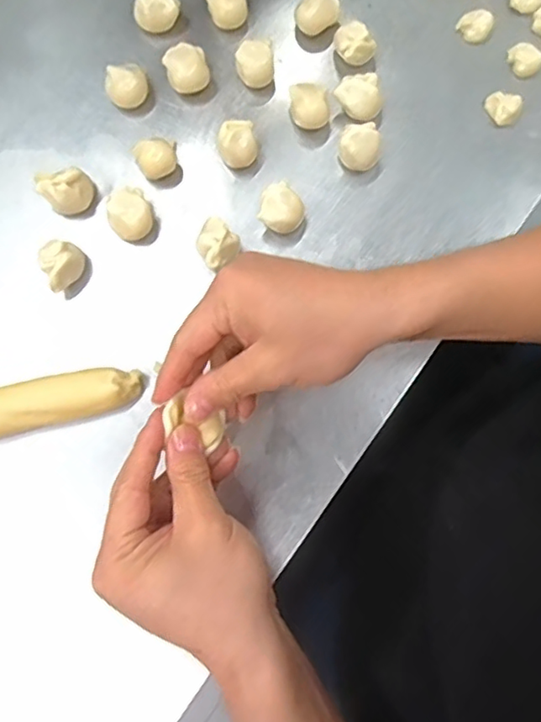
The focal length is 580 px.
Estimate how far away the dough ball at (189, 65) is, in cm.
46.4
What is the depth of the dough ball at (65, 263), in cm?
42.7
